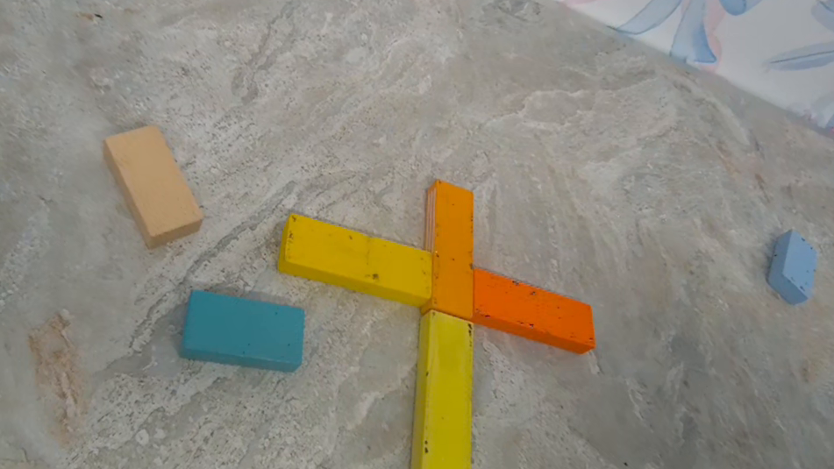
1. Which side border of the image, left or right, has more space between it and the teal block @ (251, 332)?
[1] left
[2] right
2
2. If the aim is to nudge the orange block @ (525, 310) so it ends up further from the bare wood block @ (163, 205), should the gripper contact the orange block @ (525, 310) on its right or left side from the camera's perspective?
[1] right
[2] left
2
3. Which side of the frame should the arm head for if it wants to touch the bare wood block @ (163, 205): right or left?
[1] right
[2] left
2
4. Does nudging the teal block @ (251, 332) toward the left edge of the picture mean closing in on the orange block @ (525, 310) sideways?
[1] yes
[2] no
2
